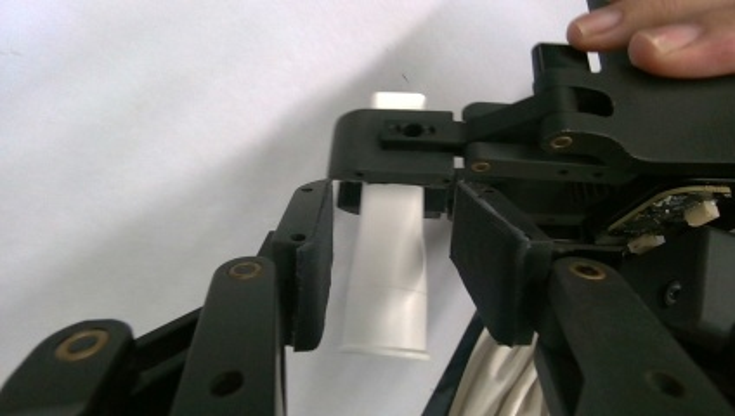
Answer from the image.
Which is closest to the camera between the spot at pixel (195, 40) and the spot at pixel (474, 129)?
the spot at pixel (474, 129)
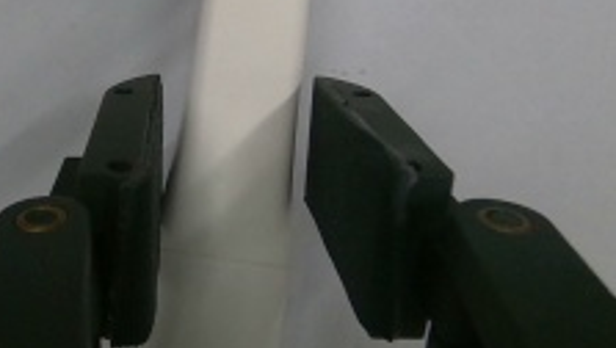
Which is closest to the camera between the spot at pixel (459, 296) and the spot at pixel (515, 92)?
the spot at pixel (459, 296)
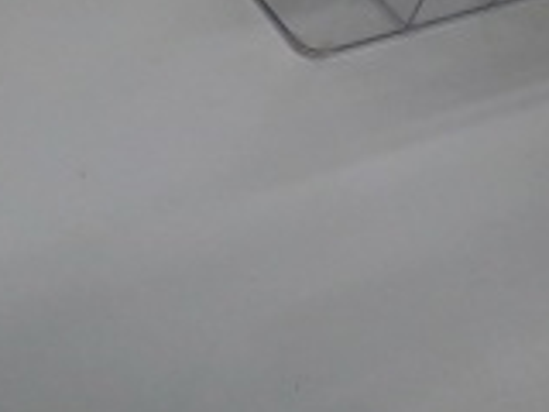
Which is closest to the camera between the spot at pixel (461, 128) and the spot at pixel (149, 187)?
the spot at pixel (149, 187)
